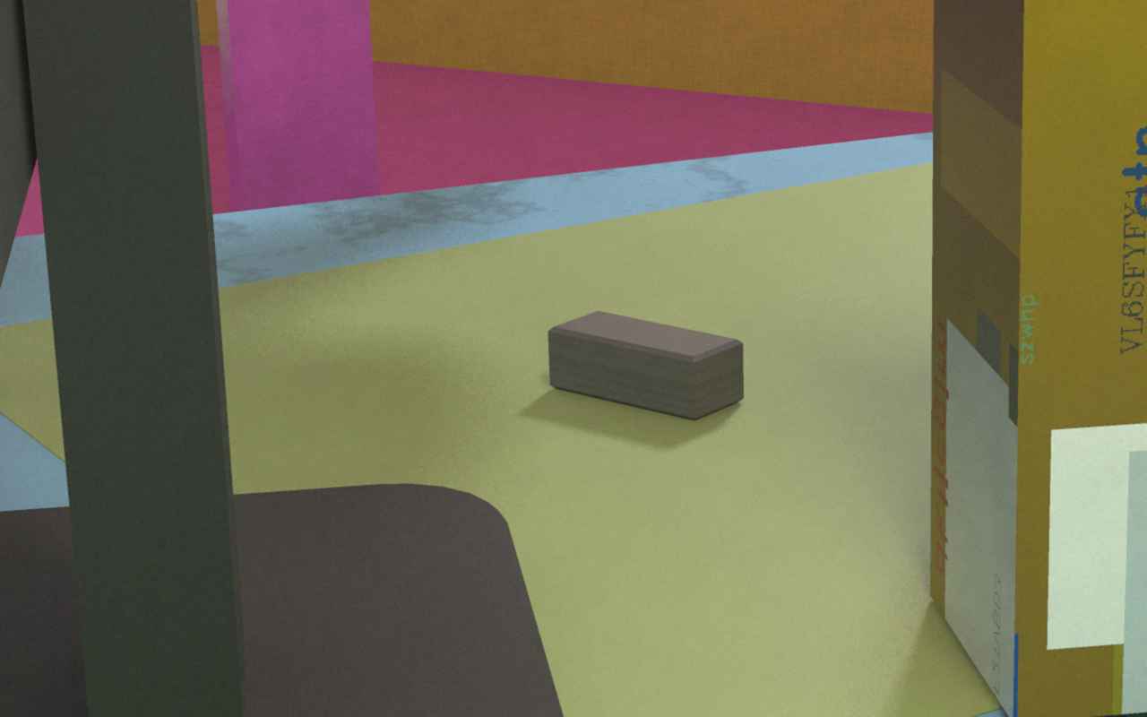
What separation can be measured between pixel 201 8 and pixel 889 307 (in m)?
4.291

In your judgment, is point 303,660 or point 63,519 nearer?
point 303,660

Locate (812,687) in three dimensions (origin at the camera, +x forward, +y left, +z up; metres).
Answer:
(0.506, -0.044, -0.060)

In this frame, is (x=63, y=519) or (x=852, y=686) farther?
(x=63, y=519)

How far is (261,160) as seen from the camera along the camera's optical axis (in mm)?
3543

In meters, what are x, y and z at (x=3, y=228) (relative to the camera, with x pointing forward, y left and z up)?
(0.377, 0.078, 0.018)

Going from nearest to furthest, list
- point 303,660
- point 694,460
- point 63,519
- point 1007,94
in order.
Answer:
1. point 1007,94
2. point 303,660
3. point 63,519
4. point 694,460

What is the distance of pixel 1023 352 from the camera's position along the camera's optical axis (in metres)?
0.466

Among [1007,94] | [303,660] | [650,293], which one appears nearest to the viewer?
[1007,94]

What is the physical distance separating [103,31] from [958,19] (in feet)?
0.517

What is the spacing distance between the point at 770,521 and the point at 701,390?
70mm

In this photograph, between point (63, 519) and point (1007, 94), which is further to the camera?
point (63, 519)

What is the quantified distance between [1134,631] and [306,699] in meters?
0.145

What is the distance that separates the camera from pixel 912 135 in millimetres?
940

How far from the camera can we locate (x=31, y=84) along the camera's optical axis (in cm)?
42.1

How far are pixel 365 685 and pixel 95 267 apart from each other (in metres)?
0.100

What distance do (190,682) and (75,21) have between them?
0.110 m

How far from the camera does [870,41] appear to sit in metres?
4.217

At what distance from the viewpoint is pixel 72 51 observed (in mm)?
420

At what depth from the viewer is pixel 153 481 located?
441 mm

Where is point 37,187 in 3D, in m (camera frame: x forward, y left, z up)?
(3.917, 0.760, 0.242)

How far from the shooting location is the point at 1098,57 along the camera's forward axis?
0.453 m

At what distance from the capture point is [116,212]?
0.428m
